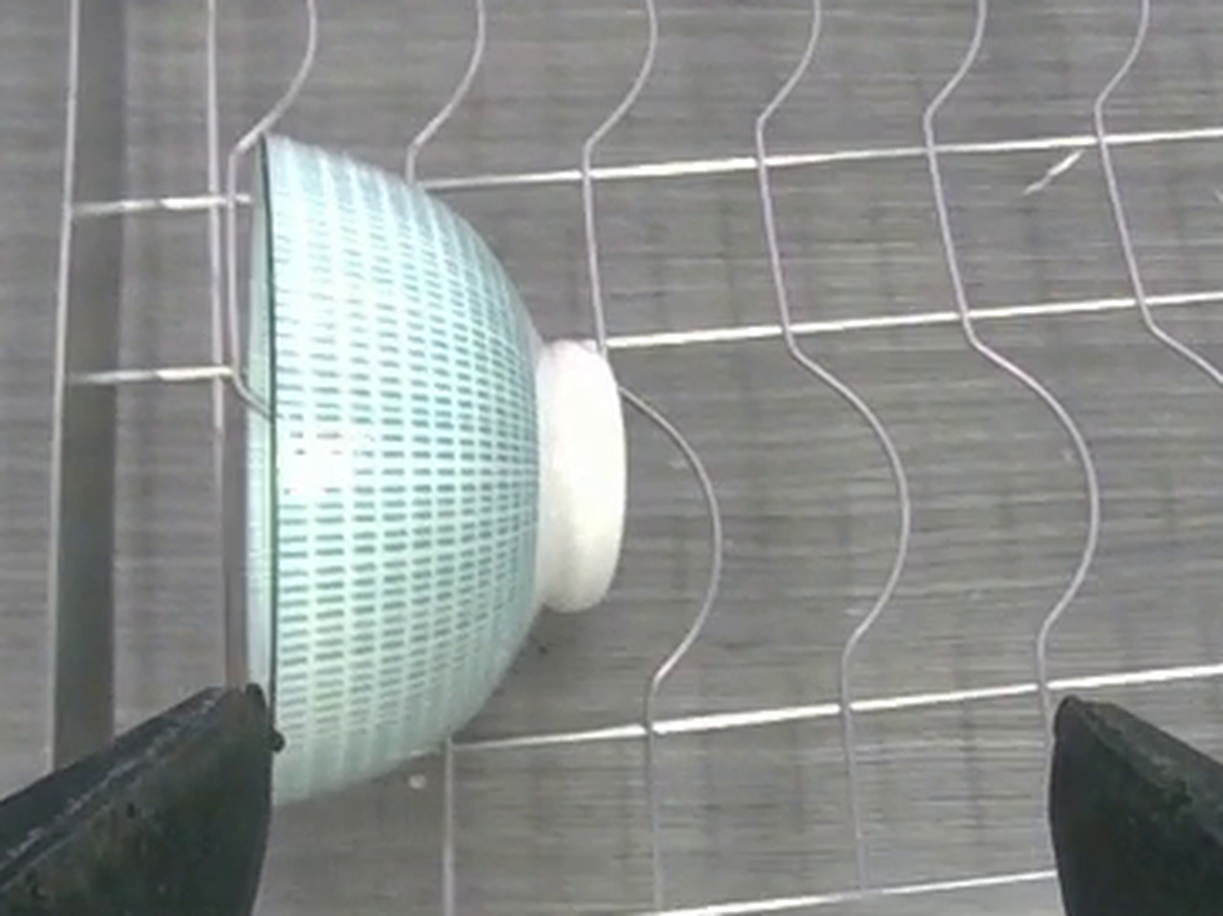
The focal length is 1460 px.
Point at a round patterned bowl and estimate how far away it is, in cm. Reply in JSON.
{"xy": [436, 429], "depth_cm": 20.8}
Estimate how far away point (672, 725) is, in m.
0.323
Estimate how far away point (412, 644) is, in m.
0.210
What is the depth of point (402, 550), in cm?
20.5
